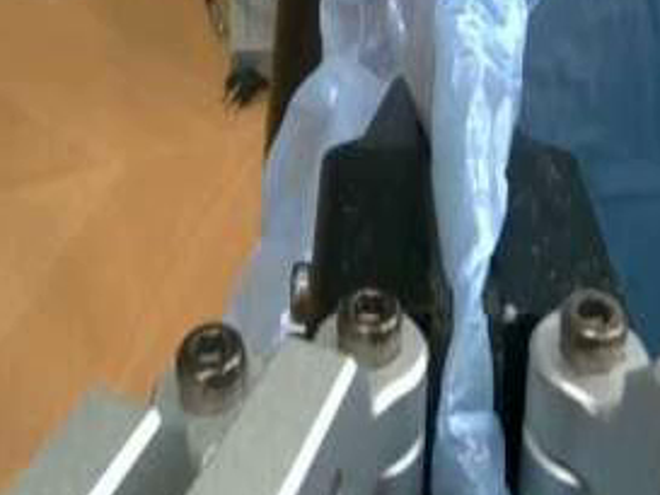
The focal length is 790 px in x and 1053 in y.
### What's the length of the vector from pixel (76, 228) to pixel (209, 114)? I need it in centimetres. Answer in JSON.
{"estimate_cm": 19.9}

### How far are pixel (218, 196) and pixel (1, 298) from each other? I need it in centimetres. Answer in JSON.
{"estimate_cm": 25.4}

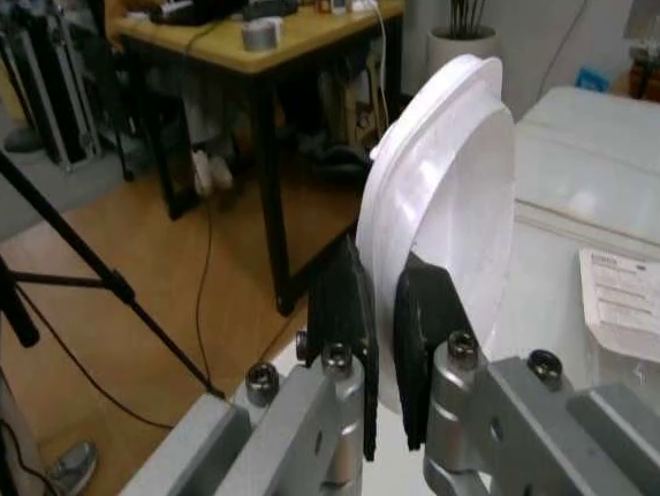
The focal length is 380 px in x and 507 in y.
### What's the length of the vector from pixel (63, 16) to pixel (447, 151)? I need it in centimetres. Answer in JSON.
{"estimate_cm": 280.1}

### How far are pixel (655, 125) and pixel (20, 66) from each other? I need it in centimetres. Answer in JSON.
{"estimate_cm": 302.1}

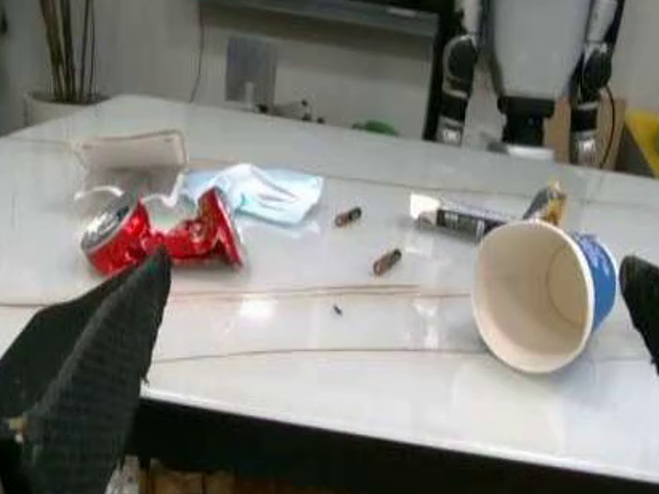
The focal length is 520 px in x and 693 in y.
### What's the length of the vector from the paper cup at (544, 292) to pixel (263, 284)? I need it in centimetres. Answer in JSON.
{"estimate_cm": 22.4}

### How far are pixel (634, 80) and pixel (486, 445) from each other? I need it in centimetres. Answer in JSON.
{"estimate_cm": 265.3}

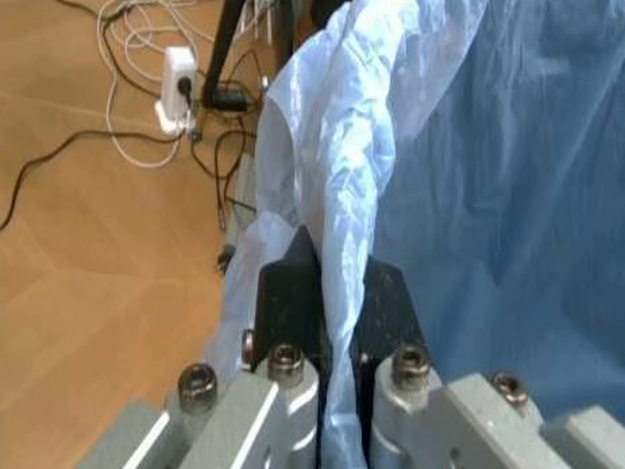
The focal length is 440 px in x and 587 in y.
### What's the length of the vector from the power strip at (177, 68) to pixel (87, 162)? I need it in centimetres. Answer in JSON.
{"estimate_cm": 28.5}

### How far are pixel (166, 6) and pixel (64, 77) from each other? I need it in centimetres. Answer in JSON.
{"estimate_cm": 45.3}

